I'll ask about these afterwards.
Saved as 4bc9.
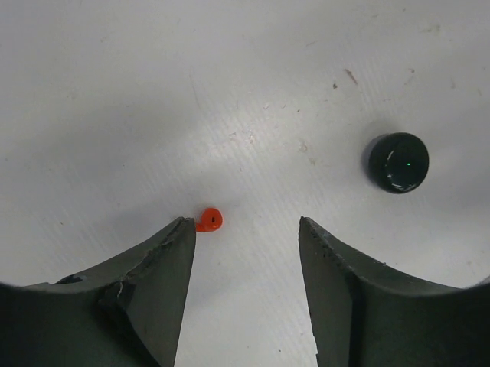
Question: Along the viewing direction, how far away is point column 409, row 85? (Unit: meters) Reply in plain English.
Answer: From the lens, point column 409, row 85 is about 0.245 m away.

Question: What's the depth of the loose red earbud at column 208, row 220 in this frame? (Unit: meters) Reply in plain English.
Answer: Looking through the camera, the loose red earbud at column 208, row 220 is about 0.215 m away.

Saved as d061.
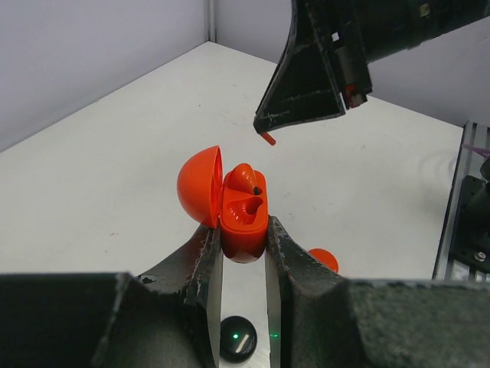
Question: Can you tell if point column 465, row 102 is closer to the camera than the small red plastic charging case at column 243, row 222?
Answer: No.

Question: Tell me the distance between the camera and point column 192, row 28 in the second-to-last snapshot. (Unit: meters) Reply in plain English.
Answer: The depth at point column 192, row 28 in the second-to-last snapshot is 0.202 m.

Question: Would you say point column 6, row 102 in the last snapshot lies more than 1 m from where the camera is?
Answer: No.

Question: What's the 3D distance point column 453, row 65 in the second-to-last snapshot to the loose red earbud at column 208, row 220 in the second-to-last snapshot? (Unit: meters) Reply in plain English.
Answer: Point column 453, row 65 in the second-to-last snapshot and the loose red earbud at column 208, row 220 in the second-to-last snapshot sit about 0.243 m from each other.

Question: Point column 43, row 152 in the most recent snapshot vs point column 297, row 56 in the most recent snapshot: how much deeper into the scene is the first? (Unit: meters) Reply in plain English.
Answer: The distance from the camera to point column 43, row 152 in the most recent snapshot minus the distance to point column 297, row 56 in the most recent snapshot comes out to 0.308 m.

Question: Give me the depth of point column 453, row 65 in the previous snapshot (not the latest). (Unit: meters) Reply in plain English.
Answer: The distance from the camera to point column 453, row 65 in the previous snapshot (not the latest) is 0.253 m.

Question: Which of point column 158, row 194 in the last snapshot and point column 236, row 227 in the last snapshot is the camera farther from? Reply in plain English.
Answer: Of the two, point column 158, row 194 in the last snapshot and point column 236, row 227 in the last snapshot, the farther is point column 158, row 194 in the last snapshot.

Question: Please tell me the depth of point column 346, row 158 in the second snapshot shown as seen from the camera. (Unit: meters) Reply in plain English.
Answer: Seen from the camera, point column 346, row 158 in the second snapshot shown lies at a depth of 0.566 m.

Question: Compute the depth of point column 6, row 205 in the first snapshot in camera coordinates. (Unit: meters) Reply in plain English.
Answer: Point column 6, row 205 in the first snapshot appears at a camera distance of 0.188 m.

